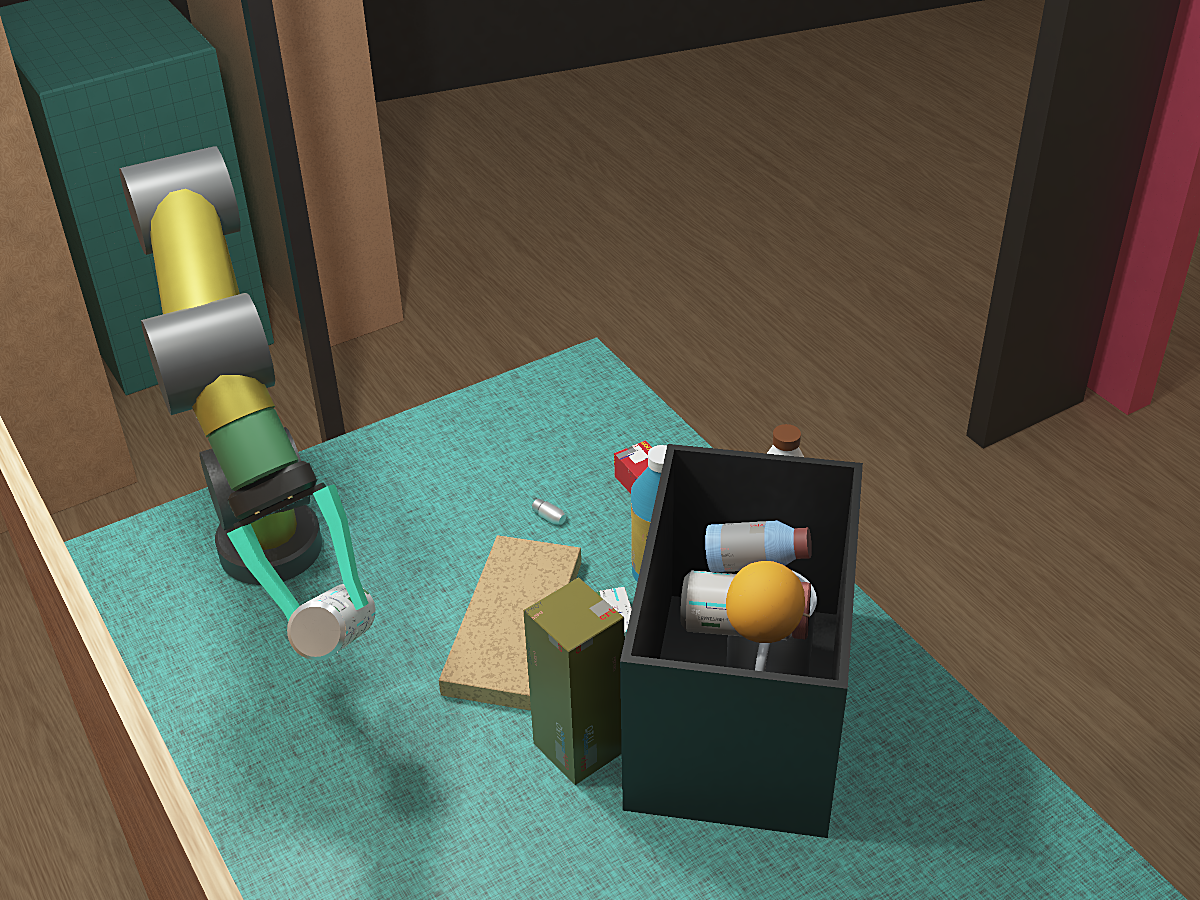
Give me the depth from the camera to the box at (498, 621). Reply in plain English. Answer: 1.64 m.
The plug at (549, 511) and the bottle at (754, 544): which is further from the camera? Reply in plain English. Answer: The plug, I'd say.
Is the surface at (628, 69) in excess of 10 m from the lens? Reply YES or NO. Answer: NO.
